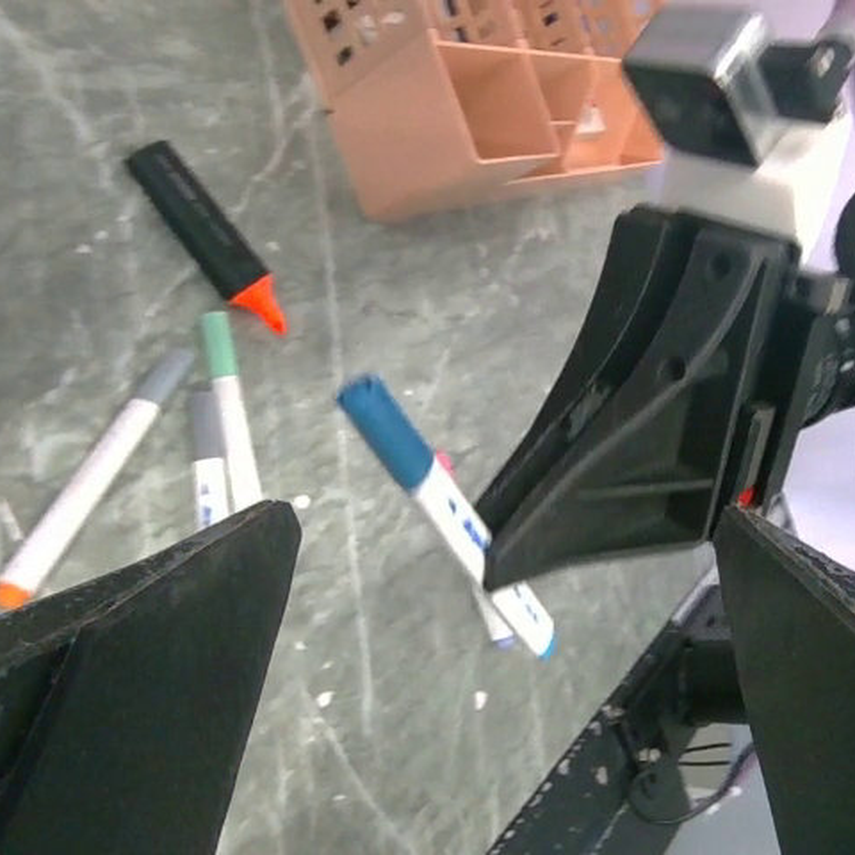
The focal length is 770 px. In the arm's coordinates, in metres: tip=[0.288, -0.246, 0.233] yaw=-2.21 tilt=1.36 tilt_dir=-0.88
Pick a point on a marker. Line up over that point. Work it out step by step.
Marker: pixel (24, 574)
Where the gripper would land: (67, 612)
Gap right in the image ~ -0.020 m
Gap up in the image ~ 0.010 m
Image right, in the arm's axes = (cos(yaw), sin(yaw)) = (cos(-2.21), sin(-2.21)) = (-0.597, -0.803)
Image up, in the arm's axes = (-sin(yaw), cos(yaw)) = (0.803, -0.597)
Move = gap right * image right + gap up * image up = -0.020 * (-0.597, -0.803) + 0.010 * (0.803, -0.597) = (0.020, 0.010) m
New position = tip + move = (0.288, -0.246) + (0.020, 0.010) = (0.308, -0.236) m
Distance to move = sqrt(0.020**2 + 0.010**2) = 0.022 m
Lined up before the move (within 0.02 m)? 0.022 >= 0.02, so no
